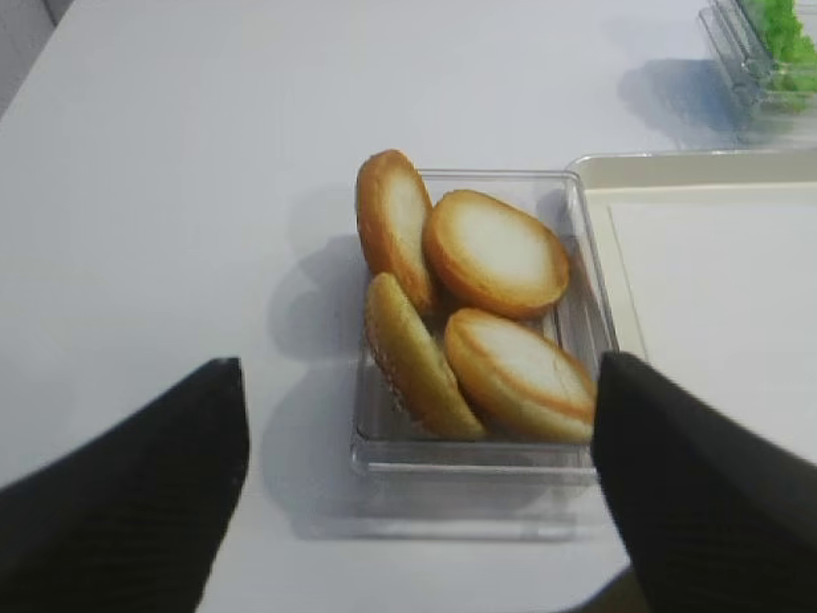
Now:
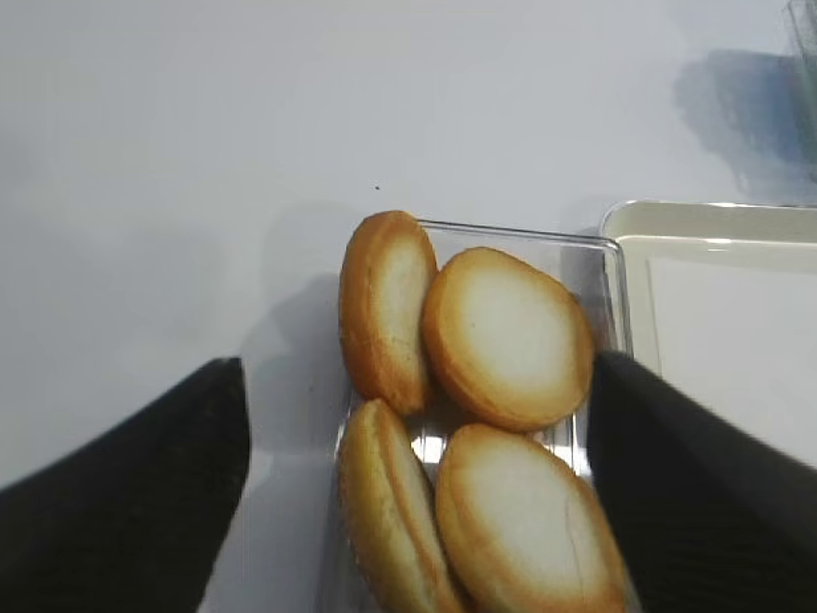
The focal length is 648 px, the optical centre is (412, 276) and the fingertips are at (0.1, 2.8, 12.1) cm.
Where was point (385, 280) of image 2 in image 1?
[391, 194]
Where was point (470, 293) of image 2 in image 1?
[460, 217]
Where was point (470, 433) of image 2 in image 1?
[469, 310]
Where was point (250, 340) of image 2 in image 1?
[283, 284]
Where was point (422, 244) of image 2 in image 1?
[418, 183]
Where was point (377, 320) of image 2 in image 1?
[387, 218]
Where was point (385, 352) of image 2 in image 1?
[395, 244]
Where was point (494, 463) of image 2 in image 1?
[490, 326]
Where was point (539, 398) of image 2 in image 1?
[524, 288]
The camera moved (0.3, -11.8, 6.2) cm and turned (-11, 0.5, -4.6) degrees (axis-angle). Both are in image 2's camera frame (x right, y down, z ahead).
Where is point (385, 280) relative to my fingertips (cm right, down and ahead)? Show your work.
Same point in image 1: (391, 194)
Lens distortion: small
Without the rotation = (391, 194) rotated by (11, -0.5, 4.6) degrees = (396, 61)
Shift in y = 61 − 280 = -219 px
Pixels from centre = 61 − 276 = -215 px
Depth = (focal length × move down − pixels from centre × move ahead) ÷ shift = (648 × (-11.8) − (-215) × 6.2) ÷ (-219) = (-7646.4 − (-1333)) ÷ (-219) = -6313.4 ÷ (-219) = 28.8 cm
Right of the camera = (x − centre x) × depth ÷ focal length = (385 − 412) × 28.8 ÷ 648 = -1.2 cm
Down from the camera = (y − centre y) × depth ÷ focal length = (280 − 276) × 28.8 ÷ 648 = 0.2 cm
From the fingertips = (right, down, depth) − fingertips = (-1.2, 0.2, 28.8) − (0.1, 2.8, 12.1) = (-1.3, -2.6, 16.7) cm
Between the fingers? no
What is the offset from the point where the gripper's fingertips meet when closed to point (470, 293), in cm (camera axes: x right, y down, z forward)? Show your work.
Same point in image 1: (460, 217)
Lens distortion: small
Without the rotation = (460, 217) rotated by (11, -0.5, 4.6) degrees = (466, 92)
Shift in y = 92 − 293 = -201 px
Pixels from centre = 92 − 276 = -184 px
Depth = (focal length × move down − pixels from centre × move ahead) ÷ shift = (648 × (-11.8) − (-184) × 6.2) ÷ (-201) = (-7646.4 − (-1140.8)) ÷ (-201) = -6505.6 ÷ (-201) = 32.4 cm
Right of the camera = (x − centre x) × depth ÷ focal length = (470 − 412) × 32.4 ÷ 648 = 2.9 cm
Down from the camera = (y − centre y) × depth ÷ focal length = (293 − 276) × 32.4 ÷ 648 = 0.8 cm
From the fingertips = (right, down, depth) − fingertips = (2.9, 0.8, 32.4) − (0.1, 2.8, 12.1) = (2.8, -2.0, 20.3) cm
Between the fingers? no
